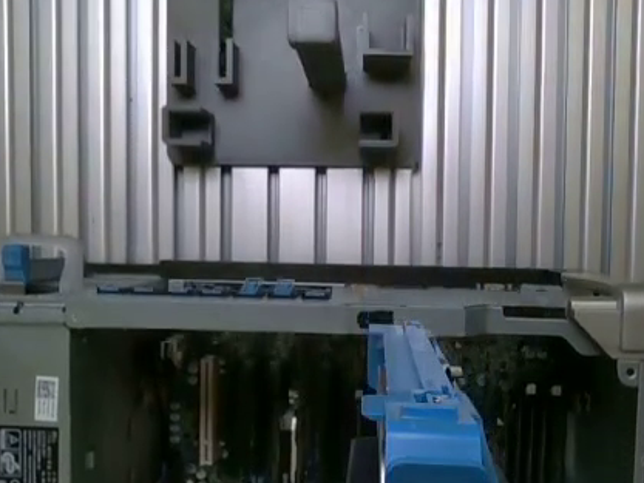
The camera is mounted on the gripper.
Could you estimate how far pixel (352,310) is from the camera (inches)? About 13.2 in
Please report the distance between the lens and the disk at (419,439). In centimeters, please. About 12.0 cm
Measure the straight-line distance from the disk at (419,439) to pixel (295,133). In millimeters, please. About 406 mm
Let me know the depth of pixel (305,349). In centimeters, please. About 48.6 cm
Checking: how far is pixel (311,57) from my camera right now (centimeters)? About 40.8 cm
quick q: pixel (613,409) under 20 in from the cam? Yep
